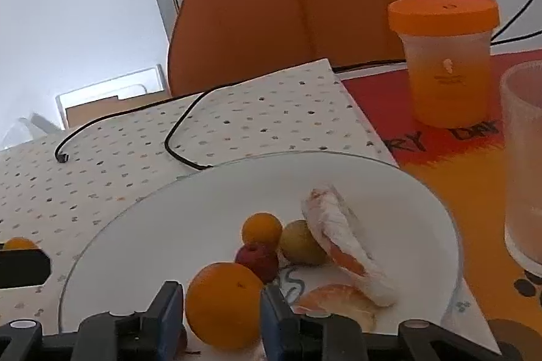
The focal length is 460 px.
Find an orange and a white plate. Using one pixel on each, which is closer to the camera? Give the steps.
Orange: at (224, 292), depth ~ 20.2 cm
White plate: at (183, 228), depth ~ 28.7 cm
Comparison: 20.2 < 28.7
Answer: orange
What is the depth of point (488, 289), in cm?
20.4
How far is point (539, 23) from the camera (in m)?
0.714
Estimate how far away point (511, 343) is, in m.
0.170
